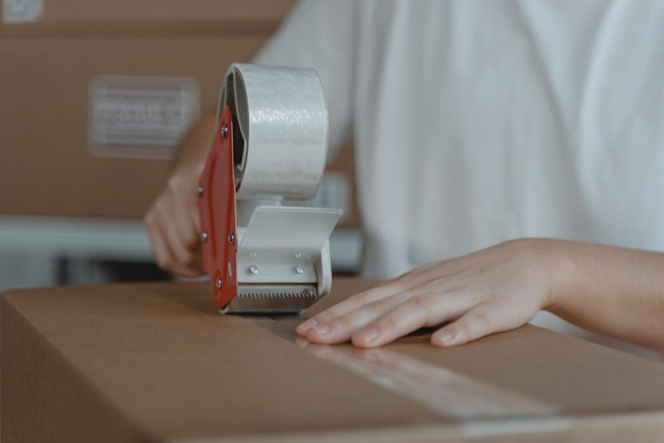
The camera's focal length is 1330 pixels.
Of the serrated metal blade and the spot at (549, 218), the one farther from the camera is the spot at (549, 218).
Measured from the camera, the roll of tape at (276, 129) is 78.9cm away.
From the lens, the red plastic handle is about 86.0cm away.
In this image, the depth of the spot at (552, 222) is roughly 111.1cm.
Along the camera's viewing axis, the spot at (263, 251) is 82.0cm out.
